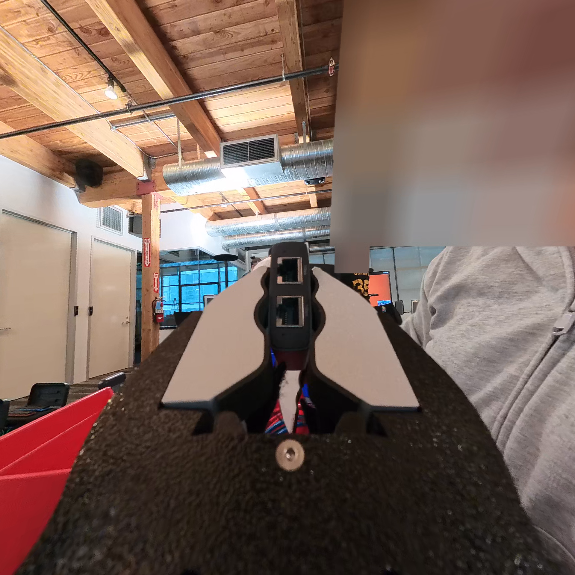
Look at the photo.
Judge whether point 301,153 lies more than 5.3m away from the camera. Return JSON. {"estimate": false}
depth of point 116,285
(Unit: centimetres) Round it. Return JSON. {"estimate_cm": 460}
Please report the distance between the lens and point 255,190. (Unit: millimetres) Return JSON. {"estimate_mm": 4860}
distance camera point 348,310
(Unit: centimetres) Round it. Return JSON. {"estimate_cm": 10}
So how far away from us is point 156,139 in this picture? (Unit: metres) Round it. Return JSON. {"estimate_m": 3.39}
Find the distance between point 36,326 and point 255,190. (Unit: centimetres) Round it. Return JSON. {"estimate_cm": 406}
